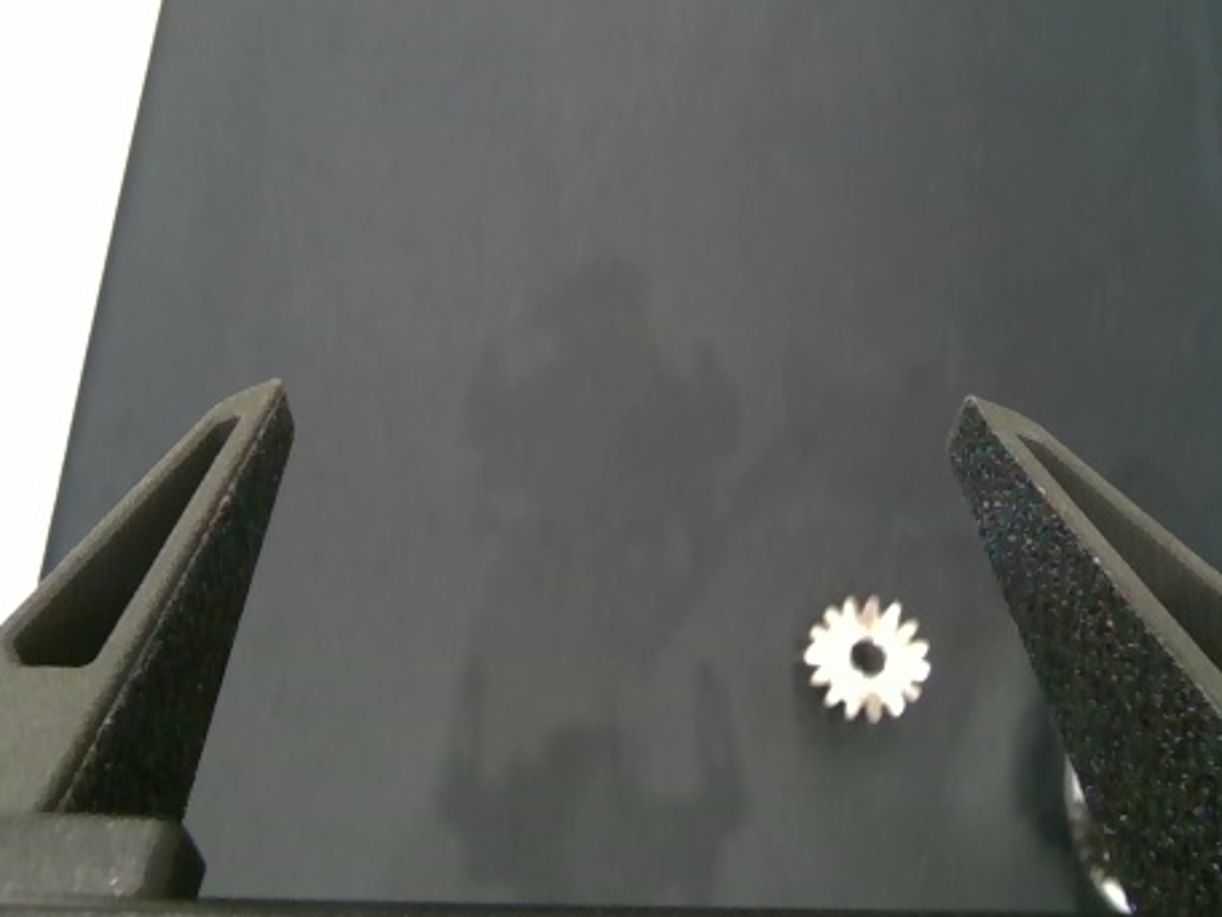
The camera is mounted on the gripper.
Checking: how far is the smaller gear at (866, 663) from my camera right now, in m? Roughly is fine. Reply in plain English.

The smaller gear at (866, 663) lies at roughly 0.40 metres from the camera.

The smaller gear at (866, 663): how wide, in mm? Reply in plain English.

The true width of the smaller gear at (866, 663) is 53 millimetres.

